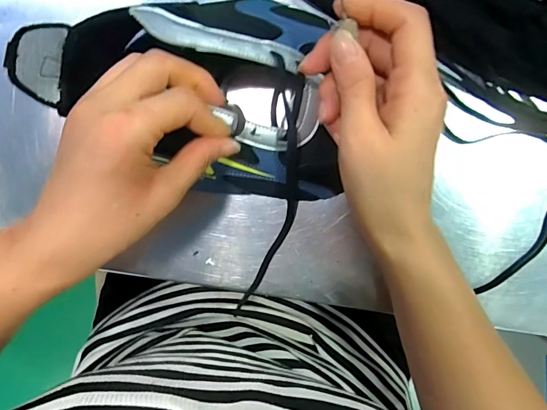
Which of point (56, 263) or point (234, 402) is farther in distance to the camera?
point (56, 263)

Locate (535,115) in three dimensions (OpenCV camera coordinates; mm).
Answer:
(196, -67, 303)

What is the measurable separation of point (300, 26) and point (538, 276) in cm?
28.6

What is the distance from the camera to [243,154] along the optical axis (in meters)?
0.28

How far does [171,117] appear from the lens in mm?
208

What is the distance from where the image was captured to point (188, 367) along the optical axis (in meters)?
0.20

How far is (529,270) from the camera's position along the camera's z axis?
13.87 inches

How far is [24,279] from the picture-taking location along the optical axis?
204mm

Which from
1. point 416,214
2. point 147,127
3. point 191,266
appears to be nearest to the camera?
point 147,127

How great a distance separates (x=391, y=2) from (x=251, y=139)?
114mm

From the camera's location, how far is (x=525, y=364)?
0.81 metres

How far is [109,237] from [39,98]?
0.11 metres

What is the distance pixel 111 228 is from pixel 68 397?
0.262 ft

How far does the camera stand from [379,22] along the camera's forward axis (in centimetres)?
20.9

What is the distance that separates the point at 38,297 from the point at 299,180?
0.18 meters

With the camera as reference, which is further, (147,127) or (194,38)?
(194,38)

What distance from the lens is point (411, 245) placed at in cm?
22.7

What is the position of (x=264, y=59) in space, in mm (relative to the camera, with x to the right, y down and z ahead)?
(-6, -92, 252)

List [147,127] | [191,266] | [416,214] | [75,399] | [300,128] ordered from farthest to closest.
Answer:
[191,266] > [300,128] > [416,214] > [147,127] > [75,399]

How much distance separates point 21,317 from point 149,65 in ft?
0.52

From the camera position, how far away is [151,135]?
0.662ft

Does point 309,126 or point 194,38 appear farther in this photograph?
point 309,126

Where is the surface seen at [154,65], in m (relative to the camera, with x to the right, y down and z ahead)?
(-0.065, -0.077, 0.217)
